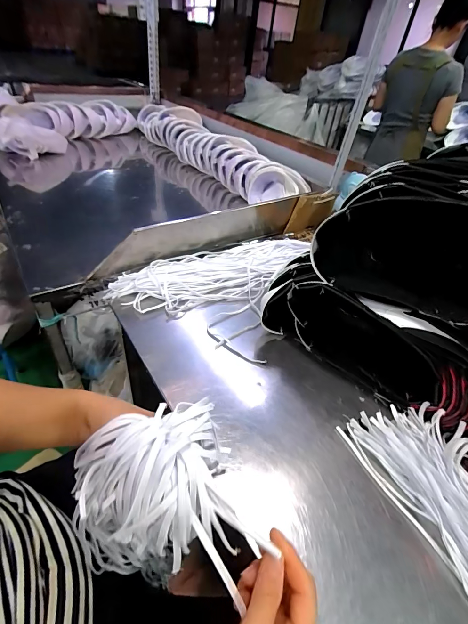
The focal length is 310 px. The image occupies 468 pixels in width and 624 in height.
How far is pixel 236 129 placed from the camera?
1.254m

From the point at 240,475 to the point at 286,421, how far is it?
10.1 cm

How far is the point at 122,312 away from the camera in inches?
23.30

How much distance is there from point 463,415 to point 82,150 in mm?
1768

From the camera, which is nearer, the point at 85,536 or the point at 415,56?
the point at 85,536

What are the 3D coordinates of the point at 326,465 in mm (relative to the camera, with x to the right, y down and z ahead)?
(117, 197, 416)

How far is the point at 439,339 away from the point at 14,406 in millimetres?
509

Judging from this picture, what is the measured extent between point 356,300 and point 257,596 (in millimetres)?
358

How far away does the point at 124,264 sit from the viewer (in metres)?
0.644

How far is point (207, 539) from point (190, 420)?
0.096 metres

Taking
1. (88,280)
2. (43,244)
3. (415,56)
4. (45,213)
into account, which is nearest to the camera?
(88,280)

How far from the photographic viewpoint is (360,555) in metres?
0.348

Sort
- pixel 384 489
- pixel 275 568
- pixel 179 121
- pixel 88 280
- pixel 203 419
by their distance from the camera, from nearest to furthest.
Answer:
pixel 275 568 < pixel 203 419 < pixel 384 489 < pixel 88 280 < pixel 179 121

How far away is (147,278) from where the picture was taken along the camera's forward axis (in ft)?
2.062

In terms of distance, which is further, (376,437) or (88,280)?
(88,280)

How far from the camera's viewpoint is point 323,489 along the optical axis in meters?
0.395

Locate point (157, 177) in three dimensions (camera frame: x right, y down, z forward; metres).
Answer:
(-0.371, -0.645, 1.479)

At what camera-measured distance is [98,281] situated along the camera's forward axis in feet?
2.082

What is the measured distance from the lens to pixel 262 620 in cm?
22.8

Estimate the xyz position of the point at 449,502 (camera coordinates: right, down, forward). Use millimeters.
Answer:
(246, 218, 377)

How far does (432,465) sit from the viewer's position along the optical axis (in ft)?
1.300

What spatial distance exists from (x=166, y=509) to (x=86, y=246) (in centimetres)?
65.2
